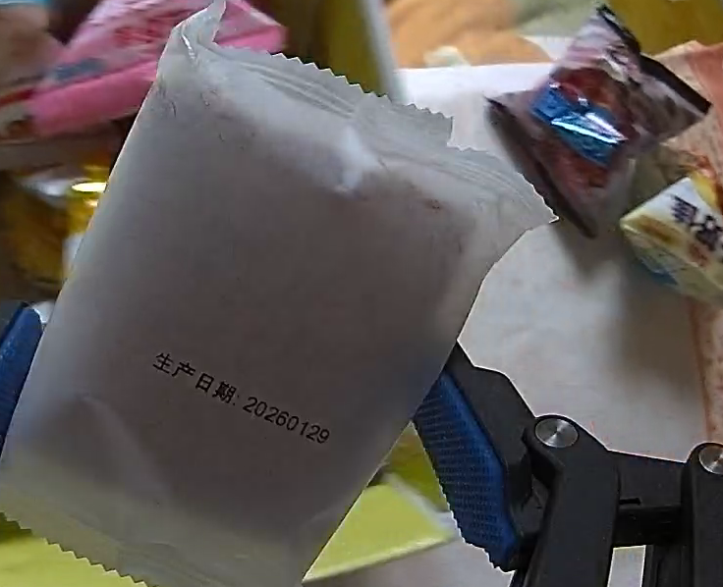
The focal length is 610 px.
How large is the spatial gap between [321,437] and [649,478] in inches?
2.32

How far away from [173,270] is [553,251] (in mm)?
337

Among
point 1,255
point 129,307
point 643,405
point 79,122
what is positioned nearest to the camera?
point 129,307

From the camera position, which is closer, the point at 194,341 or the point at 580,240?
the point at 194,341

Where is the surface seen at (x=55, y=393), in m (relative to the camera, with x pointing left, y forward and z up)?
(0.055, 0.101, -0.021)

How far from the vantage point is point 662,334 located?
403 millimetres

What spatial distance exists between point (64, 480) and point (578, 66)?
0.397 m

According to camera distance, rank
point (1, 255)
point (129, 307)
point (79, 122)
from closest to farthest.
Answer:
point (129, 307), point (79, 122), point (1, 255)

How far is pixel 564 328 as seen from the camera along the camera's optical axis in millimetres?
379

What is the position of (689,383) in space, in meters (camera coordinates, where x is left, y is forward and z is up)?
(-0.244, 0.400, -0.078)

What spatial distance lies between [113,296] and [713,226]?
38.5 centimetres

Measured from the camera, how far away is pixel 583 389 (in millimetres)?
374

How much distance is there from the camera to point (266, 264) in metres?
0.100

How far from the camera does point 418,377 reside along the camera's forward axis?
4.36 inches

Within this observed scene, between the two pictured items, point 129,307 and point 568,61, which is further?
point 568,61

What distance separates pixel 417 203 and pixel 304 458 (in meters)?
0.051

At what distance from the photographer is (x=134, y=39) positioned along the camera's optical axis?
9.65 inches

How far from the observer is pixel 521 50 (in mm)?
646

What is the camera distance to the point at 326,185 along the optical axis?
99mm

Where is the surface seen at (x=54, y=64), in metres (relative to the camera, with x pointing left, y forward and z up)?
(0.145, 0.246, 0.107)

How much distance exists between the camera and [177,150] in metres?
0.095

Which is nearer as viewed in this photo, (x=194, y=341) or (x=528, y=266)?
(x=194, y=341)

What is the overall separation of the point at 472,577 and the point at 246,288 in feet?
0.964
